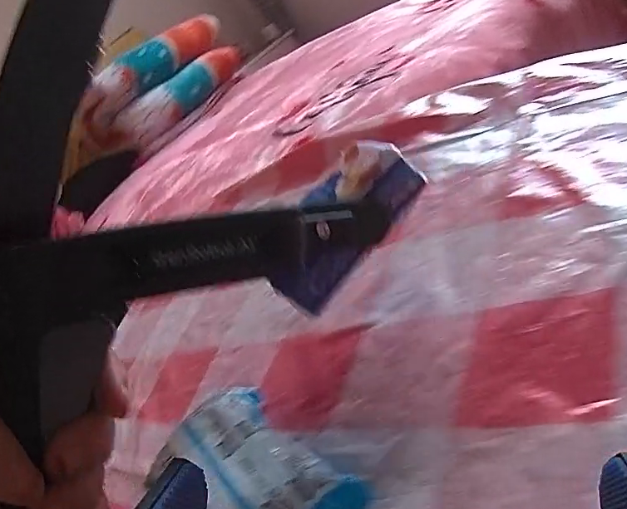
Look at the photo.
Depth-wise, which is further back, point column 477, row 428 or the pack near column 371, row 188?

pack near column 371, row 188

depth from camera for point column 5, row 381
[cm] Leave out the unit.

13.9

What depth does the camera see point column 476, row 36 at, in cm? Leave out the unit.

80.0

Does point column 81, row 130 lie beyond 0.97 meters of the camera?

Yes.

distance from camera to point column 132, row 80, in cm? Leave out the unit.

196.3

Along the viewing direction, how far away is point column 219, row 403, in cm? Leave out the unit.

21.0

